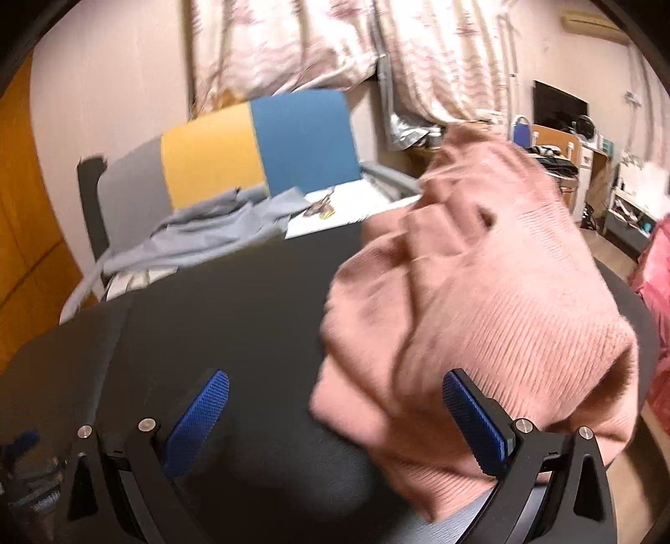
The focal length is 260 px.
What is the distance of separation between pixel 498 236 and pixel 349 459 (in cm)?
20.8

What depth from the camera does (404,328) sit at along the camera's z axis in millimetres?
203

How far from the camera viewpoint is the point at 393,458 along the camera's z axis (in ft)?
0.546

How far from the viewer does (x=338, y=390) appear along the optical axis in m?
0.216

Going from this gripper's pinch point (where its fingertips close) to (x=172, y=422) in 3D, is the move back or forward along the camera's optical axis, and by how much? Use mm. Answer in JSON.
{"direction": "back", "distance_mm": 65}

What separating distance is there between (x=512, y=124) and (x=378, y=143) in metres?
0.896

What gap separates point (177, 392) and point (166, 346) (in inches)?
3.60

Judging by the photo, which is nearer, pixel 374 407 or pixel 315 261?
pixel 374 407

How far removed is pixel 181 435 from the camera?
6.3 centimetres

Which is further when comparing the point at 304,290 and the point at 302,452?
the point at 304,290

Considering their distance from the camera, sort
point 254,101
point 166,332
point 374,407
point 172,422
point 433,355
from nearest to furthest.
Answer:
point 172,422, point 433,355, point 374,407, point 166,332, point 254,101

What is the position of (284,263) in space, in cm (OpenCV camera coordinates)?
(-8.0, -5.2, 42.6)

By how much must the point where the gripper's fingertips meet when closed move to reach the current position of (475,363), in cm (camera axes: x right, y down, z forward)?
(7.5, 0.1, -1.0)

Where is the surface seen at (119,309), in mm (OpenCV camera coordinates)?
(-438, 31, 402)

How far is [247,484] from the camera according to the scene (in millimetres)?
168

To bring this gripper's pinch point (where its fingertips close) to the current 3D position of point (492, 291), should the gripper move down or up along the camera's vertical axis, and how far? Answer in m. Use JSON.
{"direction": "up", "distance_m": 0.038}

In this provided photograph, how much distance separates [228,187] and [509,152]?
85.6 centimetres

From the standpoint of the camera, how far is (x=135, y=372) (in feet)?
0.908

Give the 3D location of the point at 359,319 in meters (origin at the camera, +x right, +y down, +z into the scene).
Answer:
(0.027, 0.024, 0.249)

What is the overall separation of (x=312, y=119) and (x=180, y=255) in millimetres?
679

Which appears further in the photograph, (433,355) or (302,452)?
(302,452)

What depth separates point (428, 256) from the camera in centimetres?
20.8

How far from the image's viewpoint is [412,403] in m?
0.153

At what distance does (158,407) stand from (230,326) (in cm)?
14.7

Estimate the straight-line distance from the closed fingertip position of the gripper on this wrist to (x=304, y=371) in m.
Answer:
0.137

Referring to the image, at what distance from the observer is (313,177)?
0.882 m

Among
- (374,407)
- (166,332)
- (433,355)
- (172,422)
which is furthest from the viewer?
(166,332)
